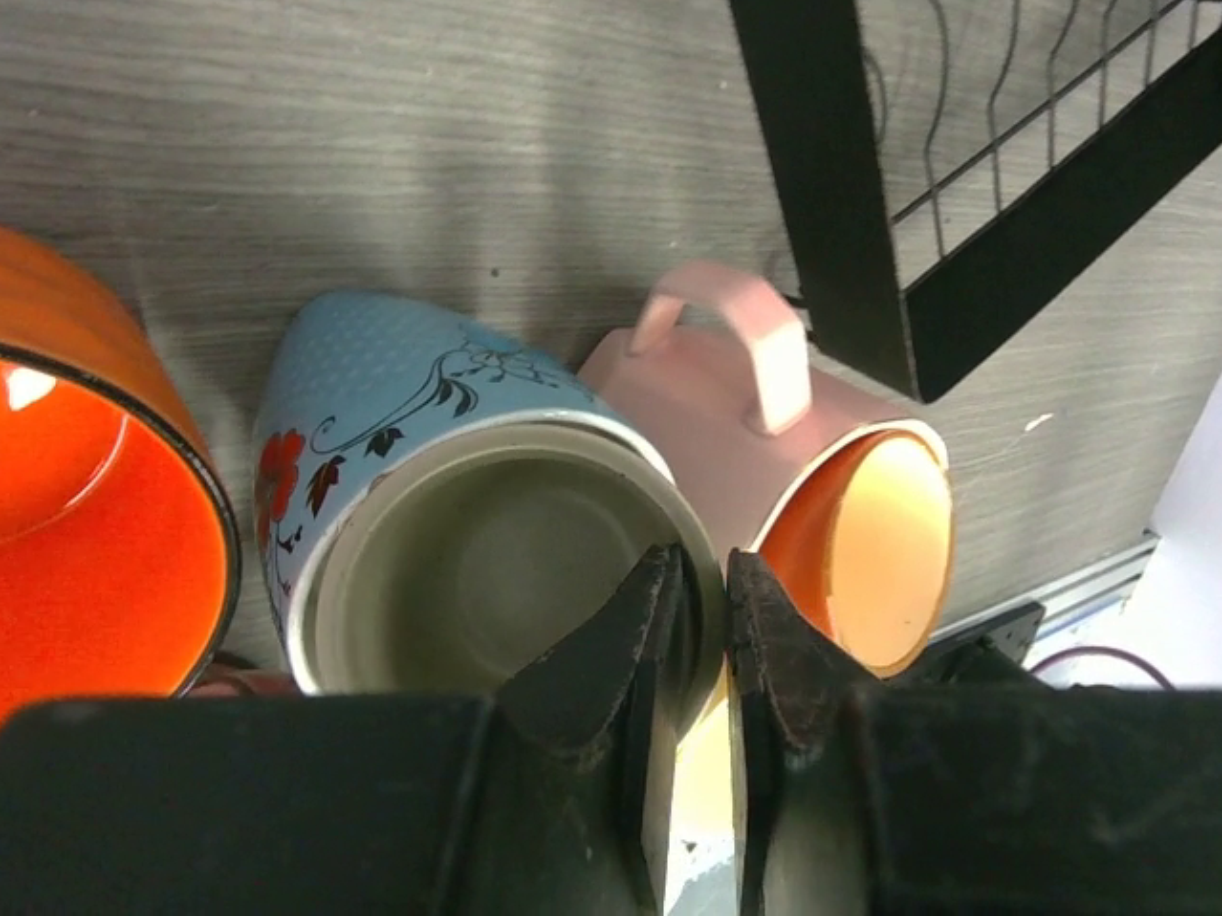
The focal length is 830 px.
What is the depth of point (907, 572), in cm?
22.6
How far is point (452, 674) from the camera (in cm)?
15.6
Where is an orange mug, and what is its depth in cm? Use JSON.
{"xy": [67, 519], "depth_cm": 19.4}
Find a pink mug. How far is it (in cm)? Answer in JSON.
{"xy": [811, 467], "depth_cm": 19.7}
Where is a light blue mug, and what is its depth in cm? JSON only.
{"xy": [467, 500], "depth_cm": 15.7}
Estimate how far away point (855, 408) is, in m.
0.21
